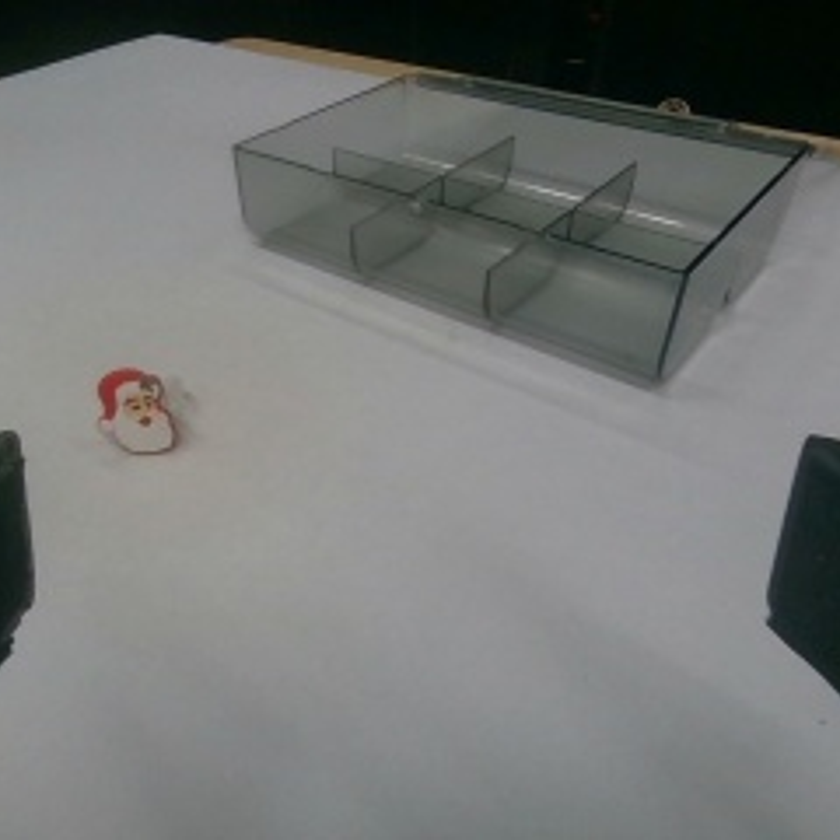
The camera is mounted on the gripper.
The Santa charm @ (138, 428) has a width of 0.019 m.
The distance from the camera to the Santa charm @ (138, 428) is 0.224 m.
